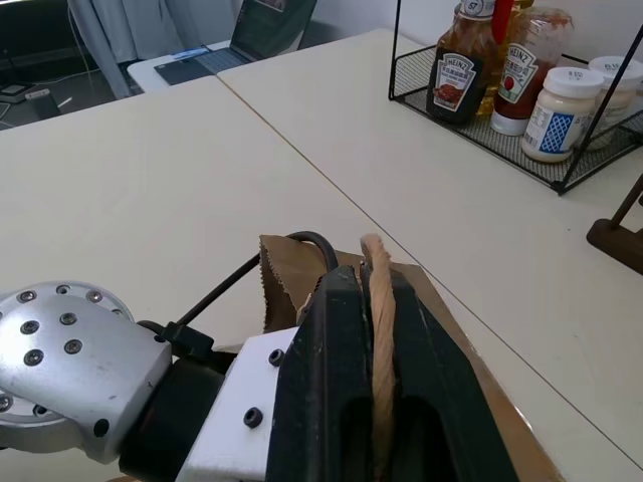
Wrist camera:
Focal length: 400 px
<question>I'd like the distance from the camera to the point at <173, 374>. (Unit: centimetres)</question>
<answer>Its depth is about 16.3 centimetres.</answer>
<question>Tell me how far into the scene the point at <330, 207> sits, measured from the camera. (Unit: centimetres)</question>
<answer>Roughly 43.6 centimetres.</answer>
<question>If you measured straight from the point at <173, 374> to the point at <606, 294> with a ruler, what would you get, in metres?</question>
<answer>The distance is about 0.366 metres.</answer>
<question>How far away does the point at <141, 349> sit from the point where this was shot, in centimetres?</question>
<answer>16.0 centimetres from the camera.</answer>
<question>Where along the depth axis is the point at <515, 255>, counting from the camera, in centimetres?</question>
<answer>Estimated at 38.1 centimetres.</answer>
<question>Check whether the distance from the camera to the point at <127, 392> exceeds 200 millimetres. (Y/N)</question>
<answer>N</answer>
